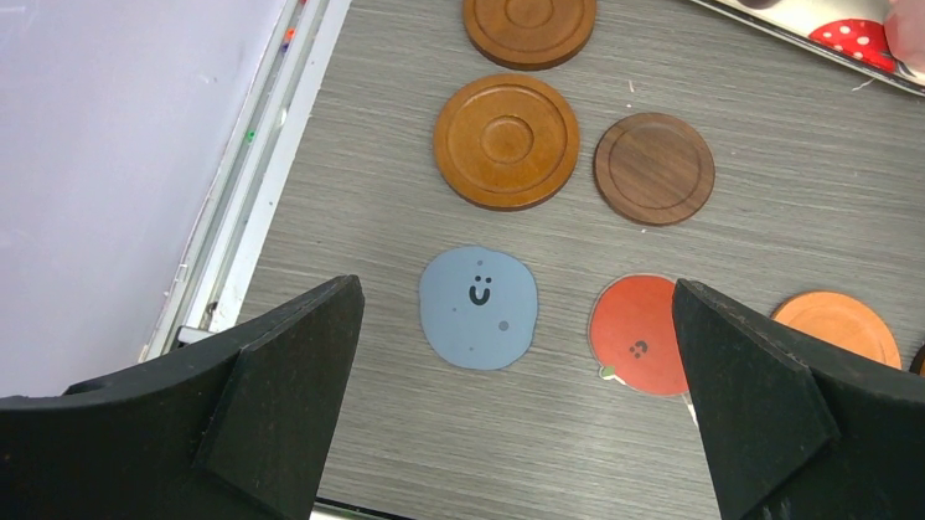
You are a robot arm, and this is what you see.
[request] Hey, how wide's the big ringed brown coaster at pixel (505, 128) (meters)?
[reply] Around 0.108 meters, I'd say.
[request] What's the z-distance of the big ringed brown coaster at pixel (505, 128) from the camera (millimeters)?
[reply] Roughly 406 millimeters from the viewpoint.
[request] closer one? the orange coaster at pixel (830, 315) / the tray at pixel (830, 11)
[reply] The orange coaster is closer.
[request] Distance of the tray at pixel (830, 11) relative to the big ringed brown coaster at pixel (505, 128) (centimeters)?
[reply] Roughly 28.8 centimeters.
